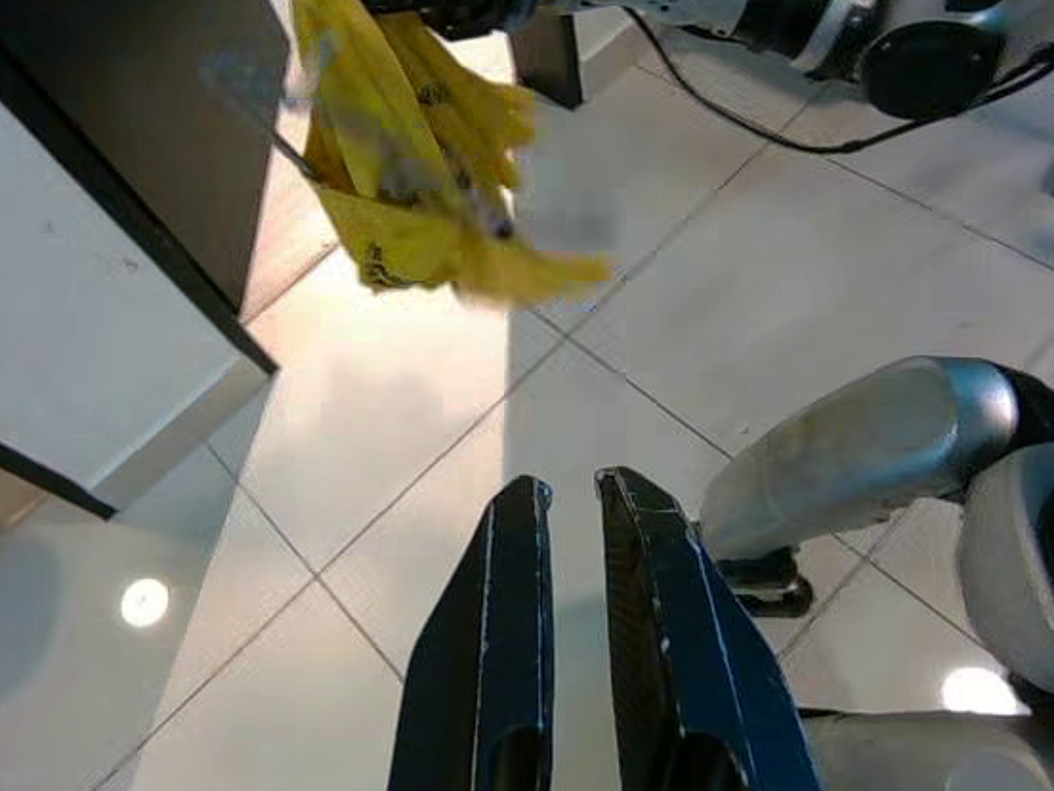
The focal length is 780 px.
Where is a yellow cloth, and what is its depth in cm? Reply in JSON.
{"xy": [413, 136], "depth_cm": 39.8}
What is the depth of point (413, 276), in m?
0.470
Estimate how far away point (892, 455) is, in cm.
46.4
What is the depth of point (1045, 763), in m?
0.348
